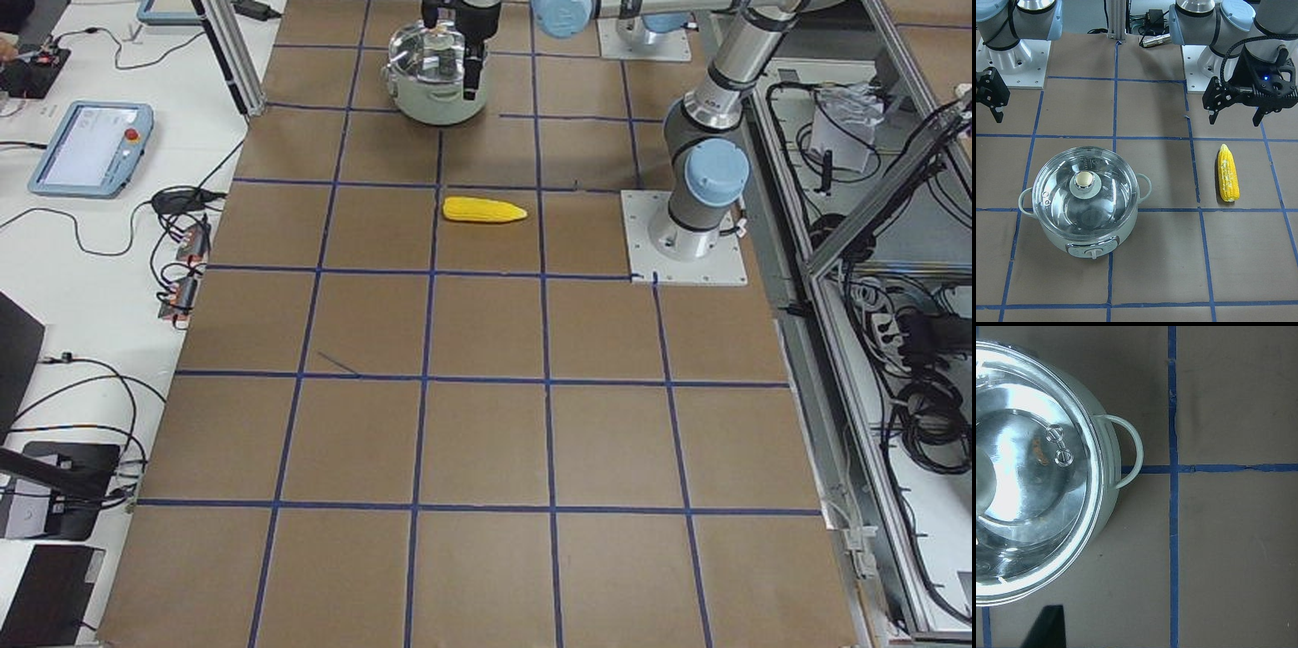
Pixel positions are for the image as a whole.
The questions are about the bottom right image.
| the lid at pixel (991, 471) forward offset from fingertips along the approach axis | 6.6 inches |
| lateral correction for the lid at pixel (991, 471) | left |
